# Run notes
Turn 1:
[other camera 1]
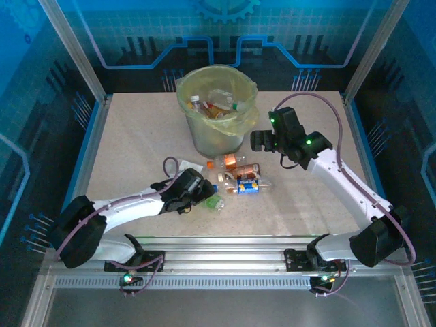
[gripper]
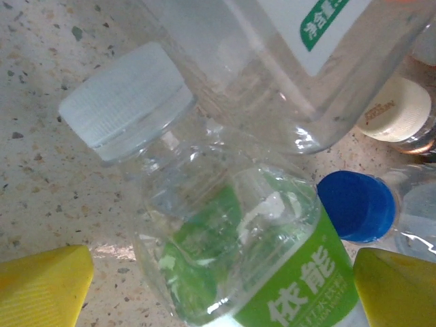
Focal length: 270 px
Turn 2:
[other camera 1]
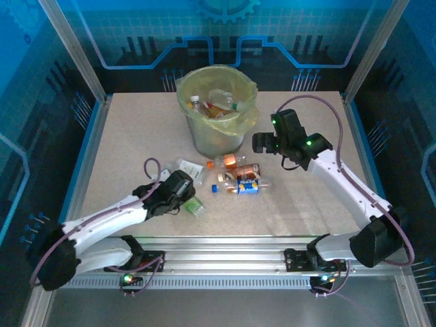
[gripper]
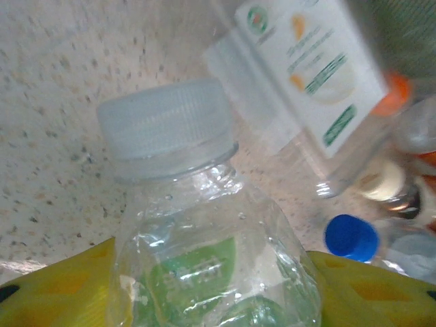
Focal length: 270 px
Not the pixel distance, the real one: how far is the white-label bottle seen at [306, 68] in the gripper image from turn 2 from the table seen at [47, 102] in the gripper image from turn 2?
133 millimetres

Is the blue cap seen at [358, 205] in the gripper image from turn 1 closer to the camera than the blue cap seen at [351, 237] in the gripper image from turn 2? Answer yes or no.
yes

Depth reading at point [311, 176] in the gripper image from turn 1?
147 millimetres

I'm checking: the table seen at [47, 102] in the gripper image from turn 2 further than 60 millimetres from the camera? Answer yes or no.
yes

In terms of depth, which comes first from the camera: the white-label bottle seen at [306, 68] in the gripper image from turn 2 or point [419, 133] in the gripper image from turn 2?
the white-label bottle seen at [306, 68] in the gripper image from turn 2

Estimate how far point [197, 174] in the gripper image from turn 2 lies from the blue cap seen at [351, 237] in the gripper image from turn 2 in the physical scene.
141 millimetres

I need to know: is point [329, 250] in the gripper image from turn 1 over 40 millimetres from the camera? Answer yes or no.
yes

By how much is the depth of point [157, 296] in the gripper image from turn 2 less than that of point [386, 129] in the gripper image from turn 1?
71 millimetres

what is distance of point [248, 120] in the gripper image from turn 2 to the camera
180 millimetres

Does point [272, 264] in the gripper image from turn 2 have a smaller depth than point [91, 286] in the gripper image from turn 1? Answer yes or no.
yes

